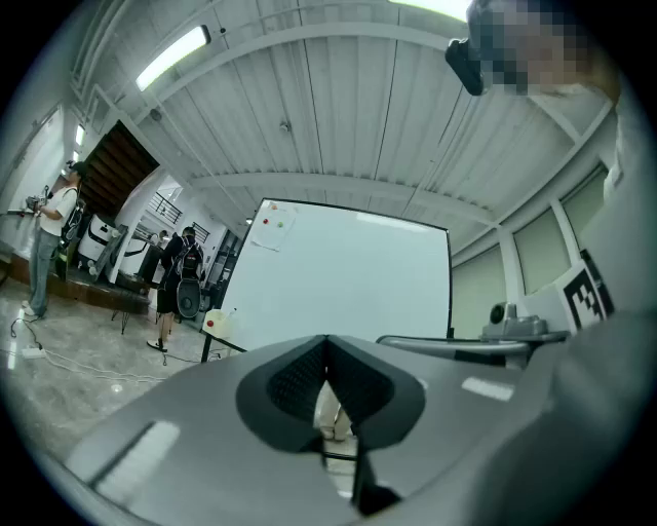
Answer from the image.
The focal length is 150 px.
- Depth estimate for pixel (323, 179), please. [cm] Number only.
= 189.7
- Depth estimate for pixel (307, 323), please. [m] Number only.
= 0.645
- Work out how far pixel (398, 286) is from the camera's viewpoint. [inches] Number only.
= 26.5
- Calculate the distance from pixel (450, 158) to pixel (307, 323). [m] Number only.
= 2.080
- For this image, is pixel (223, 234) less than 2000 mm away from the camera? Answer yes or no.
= No
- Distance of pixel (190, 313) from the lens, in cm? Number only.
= 147.9
